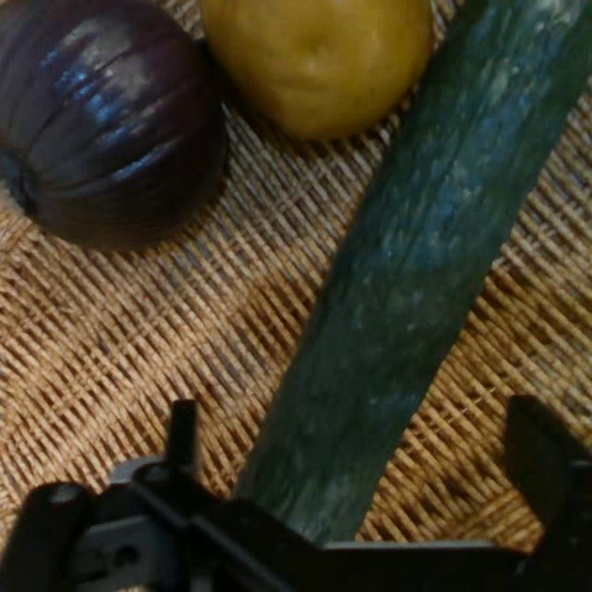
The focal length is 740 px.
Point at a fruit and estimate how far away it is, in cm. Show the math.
Position in the image: (321, 56)
Opposite edges: (225, 70), (423, 70)
Size in the image = 423 - 225 = 198 px
Actual size: about 5.4 cm
Depth = focal length * actual size / size in the image = 740 * 5.4 / 198 = 20.2 cm
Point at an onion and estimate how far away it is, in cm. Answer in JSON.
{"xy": [100, 116], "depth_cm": 19.7}
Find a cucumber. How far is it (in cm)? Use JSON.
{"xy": [408, 271], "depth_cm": 19.1}
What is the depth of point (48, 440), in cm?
28.2
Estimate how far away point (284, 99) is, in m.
0.20
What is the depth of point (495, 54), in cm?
19.0
